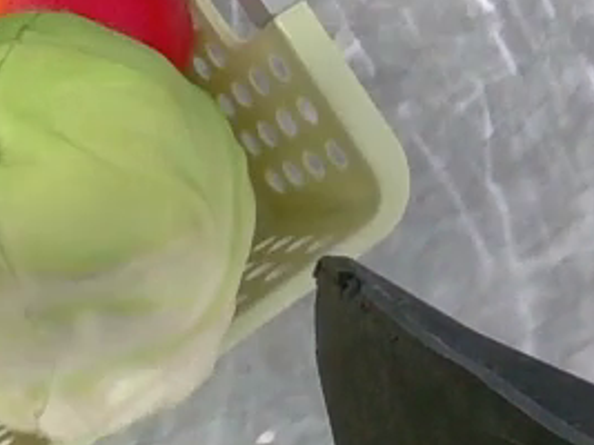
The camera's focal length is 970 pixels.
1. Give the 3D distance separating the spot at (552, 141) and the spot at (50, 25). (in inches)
9.3 inches.
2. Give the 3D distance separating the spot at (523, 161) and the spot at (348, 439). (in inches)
10.2 inches.
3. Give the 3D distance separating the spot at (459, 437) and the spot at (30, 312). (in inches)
4.0 inches.
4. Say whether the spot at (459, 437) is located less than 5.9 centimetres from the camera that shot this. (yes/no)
No.
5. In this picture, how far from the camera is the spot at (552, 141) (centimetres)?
38.6 centimetres.
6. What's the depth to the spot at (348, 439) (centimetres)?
13.7 centimetres.
